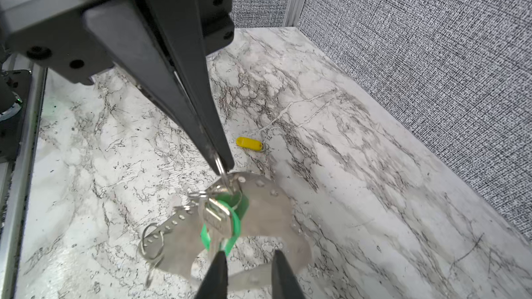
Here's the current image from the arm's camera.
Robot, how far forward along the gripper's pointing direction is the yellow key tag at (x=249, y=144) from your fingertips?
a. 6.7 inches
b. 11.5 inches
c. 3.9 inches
b

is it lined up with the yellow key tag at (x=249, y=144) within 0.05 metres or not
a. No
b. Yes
a

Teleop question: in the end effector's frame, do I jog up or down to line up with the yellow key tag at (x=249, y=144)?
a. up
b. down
b

